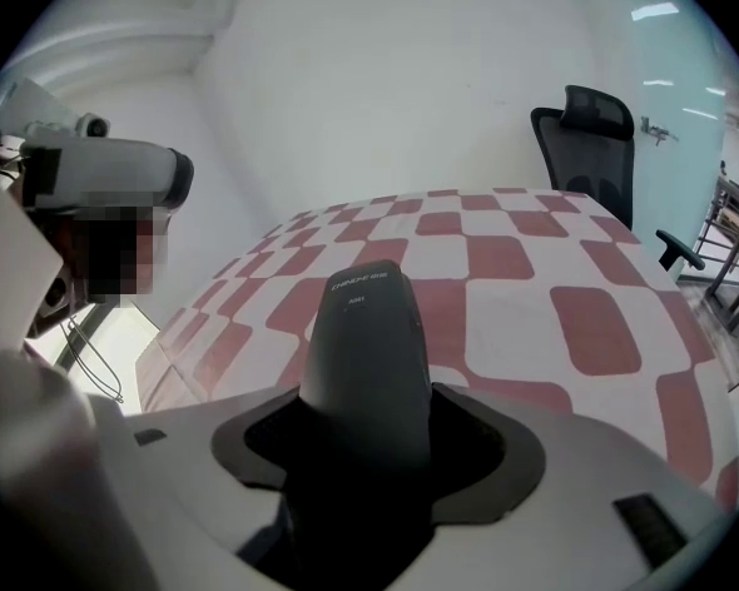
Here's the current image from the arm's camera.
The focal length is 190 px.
Q1. For my depth test, please say which of the surface at [239, 218] and the surface at [212, 353] is the farther object. Reply in plain English.
A1. That would be the surface at [239, 218].

Q2. As seen in the photo, which lies farther from the camera: the surface at [358, 420] or the surface at [268, 273]? Reply in plain English.
A2. Farther: the surface at [268, 273]

Q3. distance camera the surface at [412, 359]
Reply in plain English.
A3. The depth is 83 millimeters.

Q4. Find the real distance, not the image one, between the surface at [358, 420] and the surface at [412, 359]. Reply in plain English.
A4. Estimated: 35 millimeters.

Q5. Tell me how far into the scene the surface at [326, 128] sits, measured from the camera. Reply in plain English.
A5. Roughly 752 millimeters from the viewpoint.

